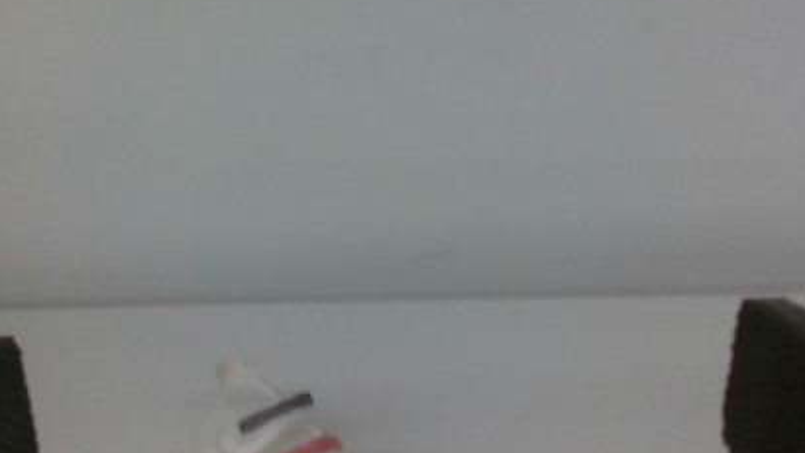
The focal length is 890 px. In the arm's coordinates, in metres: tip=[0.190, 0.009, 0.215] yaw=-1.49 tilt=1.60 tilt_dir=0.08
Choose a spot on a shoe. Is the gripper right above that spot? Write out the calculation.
Shoe: at (299, 452)
Where the gripper would land: below the picture
Gap right in the picture ≈ -0.022 m
Gap up in the picture ≈ 0.212 m
Picture right, in the arm's axes = (cos(yaw), sin(yaw)) = (cos(-1.49), sin(-1.49)) = (0.081, -0.997)
Picture up, in the arm's axes = (-sin(yaw), cos(yaw)) = (0.997, 0.081)
Move = gap right × picture right + gap up × picture up = -0.022 × (0.081, -0.997) + 0.212 × (0.997, 0.081) = (0.210, 0.039) m
Target = tip + move = (0.190, 0.009) + (0.210, 0.039) = (0.400, 0.048) m
Distance to move = √(0.210² + 0.039²) = 0.214 m
Lined up (within 0.02 m)? 0.214 ≥ 0.02, so no
